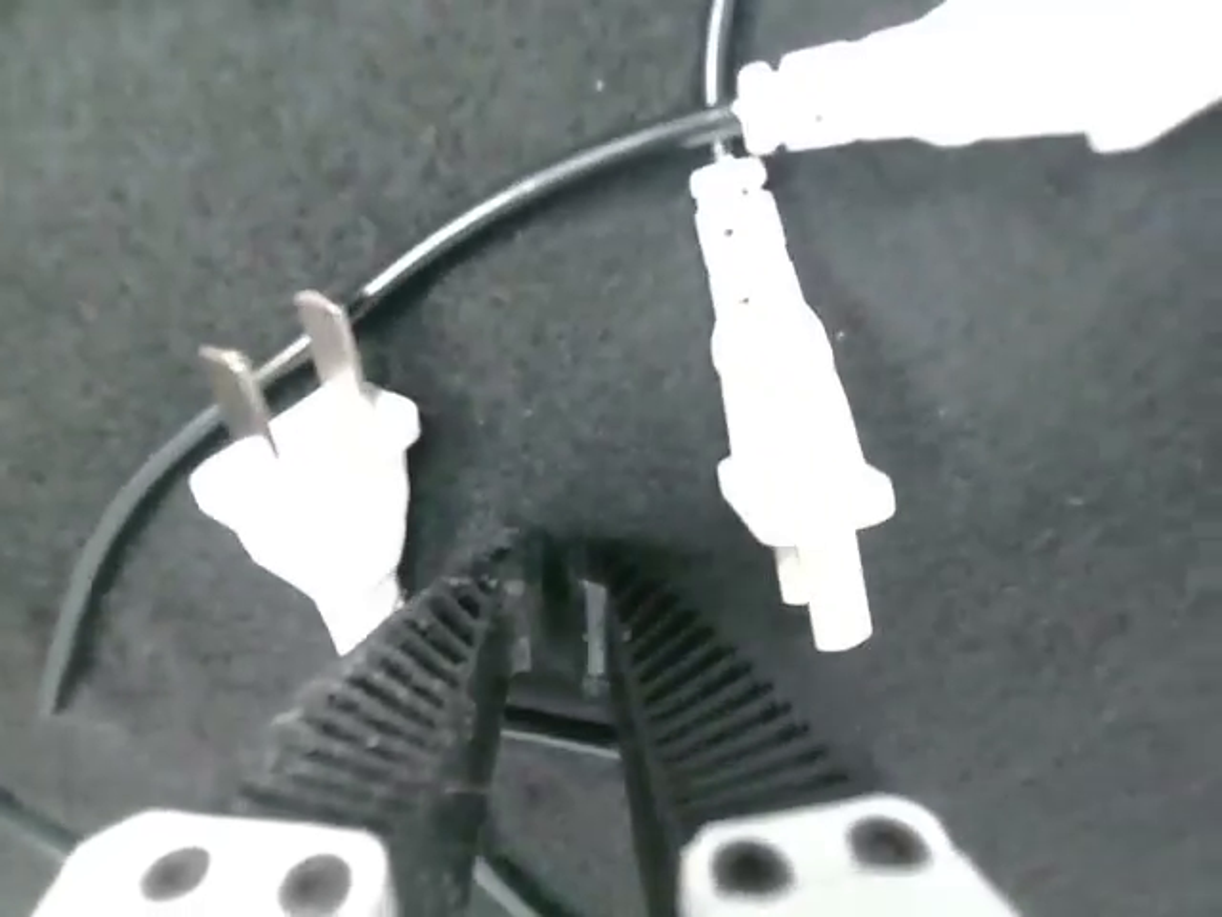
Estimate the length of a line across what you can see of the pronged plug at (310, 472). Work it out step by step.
Actual size ≈ 2.5 cm
Edge pixels: (231, 532), (408, 399)
Size in pixels = sqrt((408 - 231)^2 + (532 - 399)^2) = 221 px
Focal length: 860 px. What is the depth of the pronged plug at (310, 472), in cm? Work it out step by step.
Distance = focal length * actual size / size in pixels = 860 * 2.5 / 221 = 9.7 cm
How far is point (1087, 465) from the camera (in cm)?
10.6
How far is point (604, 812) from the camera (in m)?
0.138
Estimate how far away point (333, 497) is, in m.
0.098
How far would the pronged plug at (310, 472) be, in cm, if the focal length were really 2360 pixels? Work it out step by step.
Distance = focal length * actual size / size in pixels = 2360 * 2.5 / 221 = 26.7 cm
